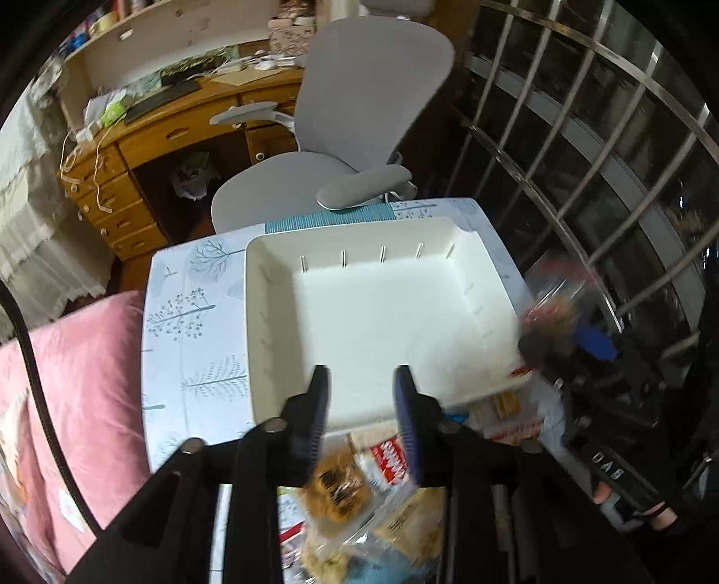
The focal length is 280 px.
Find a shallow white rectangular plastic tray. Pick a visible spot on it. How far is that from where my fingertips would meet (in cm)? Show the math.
Where the fingertips would meet: pixel (357, 376), depth ~ 13.1 cm
Shallow white rectangular plastic tray: pixel (363, 301), depth ~ 39.6 cm
Forward = object depth - fingertip depth = 39.6 - 13.1 = 26.5 cm
Right of the fingertips ~ 0.8 cm
Down from the fingertips ~ -3.9 cm
Total distance = sqrt(forward**2 + right**2 + down**2) = sqrt(26.5**2 + 0.8**2 + (-3.9)**2) = 26.8 cm
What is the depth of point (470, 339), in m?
0.380
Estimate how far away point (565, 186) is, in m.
0.405
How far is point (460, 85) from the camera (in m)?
0.554
